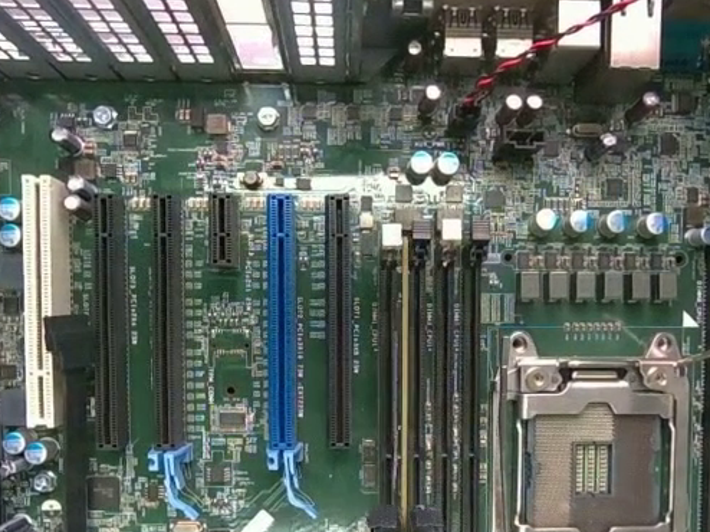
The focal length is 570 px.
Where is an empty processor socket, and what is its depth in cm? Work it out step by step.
Position in the image: (587, 457)
Edge pixels: (503, 464), (687, 464)
Size in pixels = 687 - 503 = 184 px
Actual size ≈ 7.2 cm
Depth = focal length * actual size / size in pixels = 570 * 7.2 / 184 = 22.3 cm
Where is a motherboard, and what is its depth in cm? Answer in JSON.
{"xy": [204, 358], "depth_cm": 20.8}
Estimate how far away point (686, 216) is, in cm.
21.4
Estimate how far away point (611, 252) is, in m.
0.213
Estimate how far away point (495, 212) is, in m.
0.211
